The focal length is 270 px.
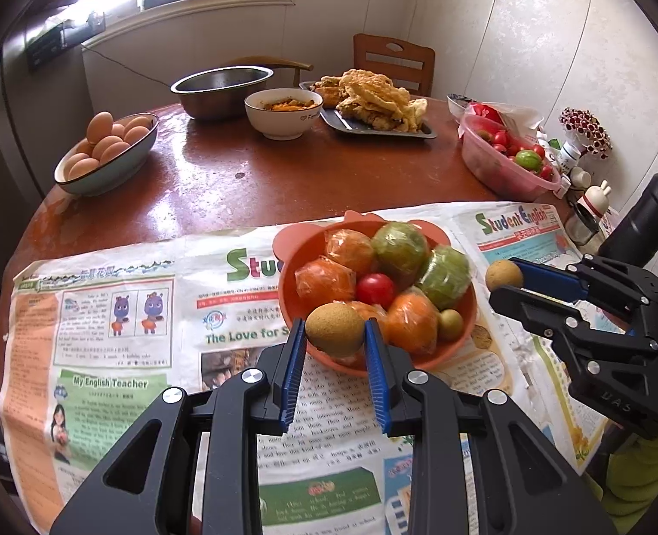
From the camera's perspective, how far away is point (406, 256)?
0.190 meters

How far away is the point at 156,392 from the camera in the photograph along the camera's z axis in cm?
14.5

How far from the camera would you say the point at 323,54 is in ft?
3.048

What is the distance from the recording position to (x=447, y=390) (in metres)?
0.069

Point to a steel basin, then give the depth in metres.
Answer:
(222, 91), 0.312 metres

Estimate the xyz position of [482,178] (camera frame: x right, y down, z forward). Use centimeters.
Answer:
(24.1, -14.0, 35.1)

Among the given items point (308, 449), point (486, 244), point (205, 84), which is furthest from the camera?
point (205, 84)

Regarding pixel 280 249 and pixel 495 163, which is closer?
pixel 280 249

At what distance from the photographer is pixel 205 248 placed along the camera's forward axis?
0.708 feet

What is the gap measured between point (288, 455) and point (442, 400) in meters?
0.124

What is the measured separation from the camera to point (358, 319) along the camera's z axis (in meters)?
0.115

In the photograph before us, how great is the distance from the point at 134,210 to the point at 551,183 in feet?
1.825

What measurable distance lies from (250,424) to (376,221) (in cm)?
20.0

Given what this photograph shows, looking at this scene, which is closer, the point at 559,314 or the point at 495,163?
the point at 559,314

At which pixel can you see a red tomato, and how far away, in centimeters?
(376, 289), 18.6 centimeters

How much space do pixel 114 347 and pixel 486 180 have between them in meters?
0.501

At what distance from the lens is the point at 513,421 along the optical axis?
0.051 meters

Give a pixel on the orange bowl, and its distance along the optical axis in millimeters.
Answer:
(291, 291), 183 millimeters

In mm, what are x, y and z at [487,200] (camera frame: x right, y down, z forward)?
(232, -98, 331)

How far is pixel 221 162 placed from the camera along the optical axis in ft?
1.007
